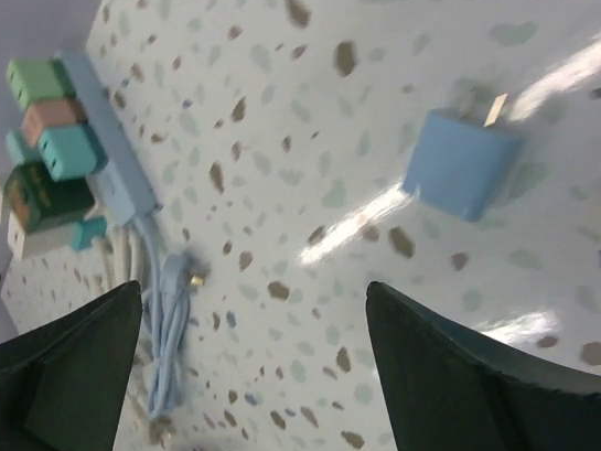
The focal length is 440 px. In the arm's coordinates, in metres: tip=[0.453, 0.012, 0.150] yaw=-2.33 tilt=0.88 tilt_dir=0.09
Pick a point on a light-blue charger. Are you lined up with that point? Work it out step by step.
Light-blue charger: pixel (462, 160)
Going straight down, the gripper lands at: (419, 210)
Offset right in the picture ≈ 0.027 m
Offset up in the picture ≈ 0.035 m
Picture right, in the arm's axes = (cos(yaw), sin(yaw)) = (cos(-2.33), sin(-2.33)) = (-0.688, -0.725)
Picture up, in the arm's axes = (-sin(yaw), cos(yaw)) = (0.725, -0.688)
Move = offset right * picture right + offset up * picture up = 0.027 * (-0.688, -0.725) + 0.035 * (0.725, -0.688) = (0.007, -0.044) m
Target = tip + move = (0.453, 0.012) + (0.007, -0.044) = (0.460, -0.032) m
Length of the move = sqrt(0.007^2 + (-0.044)^2) = 0.045 m
Lined up (within 0.02 m)? 0.045 >= 0.02, so no
